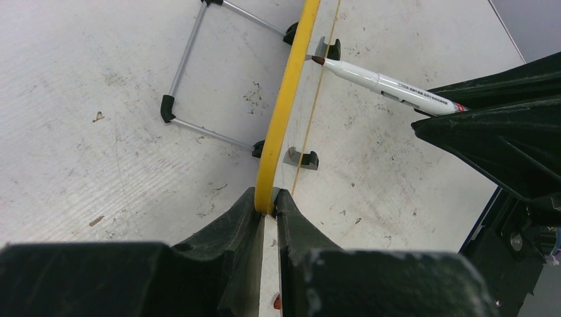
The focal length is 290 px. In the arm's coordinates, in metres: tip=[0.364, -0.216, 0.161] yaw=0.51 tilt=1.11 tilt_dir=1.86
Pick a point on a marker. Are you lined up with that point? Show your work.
Marker: at (433, 105)
Where the gripper would land if lowered straight down: (213, 202)
Offset right in the picture ≈ 0.076 m
Offset up in the picture ≈ 0.047 m
Picture right, in the arm's axes = (cos(yaw), sin(yaw)) = (cos(0.51), sin(0.51)) = (0.873, 0.488)
Picture up, in the arm's axes = (-sin(yaw), cos(yaw)) = (-0.488, 0.873)
Move = offset right × picture right + offset up × picture up = 0.076 × (0.873, 0.488) + 0.047 × (-0.488, 0.873) = (0.043, 0.078) m
Target = tip + move = (0.364, -0.216) + (0.043, 0.078) = (0.407, -0.138) m
Length of the move = √(0.043² + 0.078²) = 0.089 m
Lined up (within 0.02 m)? 0.089 ≥ 0.02, so no
